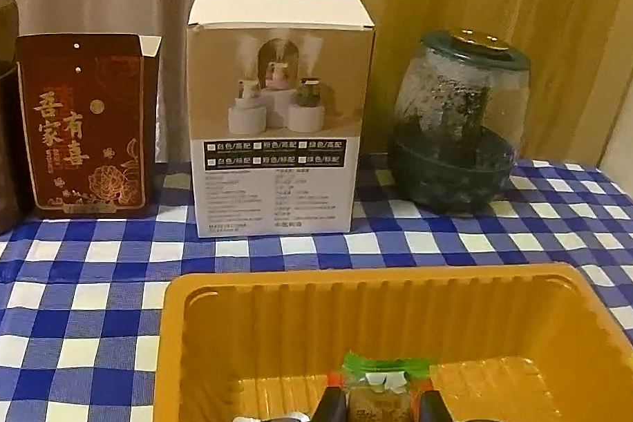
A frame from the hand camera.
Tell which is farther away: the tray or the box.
the box
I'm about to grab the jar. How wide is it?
12 cm
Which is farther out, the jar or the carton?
the jar
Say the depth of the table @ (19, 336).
29 cm
